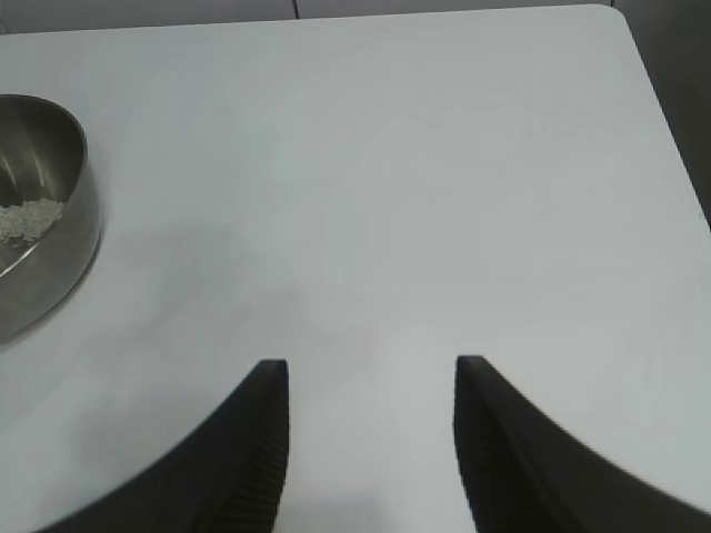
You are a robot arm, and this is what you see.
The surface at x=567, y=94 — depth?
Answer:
46.2 cm.
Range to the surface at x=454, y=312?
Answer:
34.8 cm.
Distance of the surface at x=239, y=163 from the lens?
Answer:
43.6 cm.
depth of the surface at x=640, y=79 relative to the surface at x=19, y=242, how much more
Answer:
6.5 cm.
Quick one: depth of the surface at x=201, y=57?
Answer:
52.2 cm.
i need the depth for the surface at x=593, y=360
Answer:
32.4 cm.
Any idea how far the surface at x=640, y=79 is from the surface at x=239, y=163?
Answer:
33.1 cm.
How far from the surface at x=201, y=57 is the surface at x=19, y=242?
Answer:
22.9 cm.
